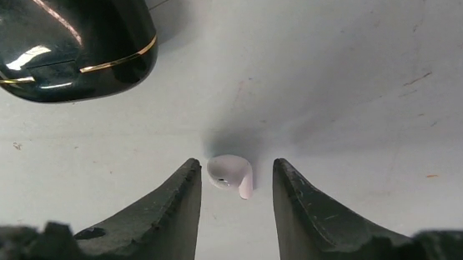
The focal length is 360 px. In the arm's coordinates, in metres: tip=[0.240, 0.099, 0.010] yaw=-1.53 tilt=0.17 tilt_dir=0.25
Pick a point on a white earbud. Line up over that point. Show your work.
White earbud: pixel (229, 169)
Where the gripper would land: (235, 155)
Gap right in the image ≈ -0.002 m
Gap up in the image ≈ -0.006 m
Image right, in the arm's axes = (cos(yaw), sin(yaw)) = (cos(-1.53), sin(-1.53)) = (0.041, -0.999)
Image up, in the arm's axes = (-sin(yaw), cos(yaw)) = (0.999, 0.041)
Move = gap right × image right + gap up × image up = -0.002 × (0.041, -0.999) + (-0.006) × (0.999, 0.041) = (-0.006, 0.002) m
Target = tip + move = (0.240, 0.099) + (-0.006, 0.002) = (0.234, 0.101) m
Distance to move = √((-0.006)² + 0.002²) = 0.006 m
Lined up to begin with (within 0.02 m)? 0.006 < 0.02, so yes
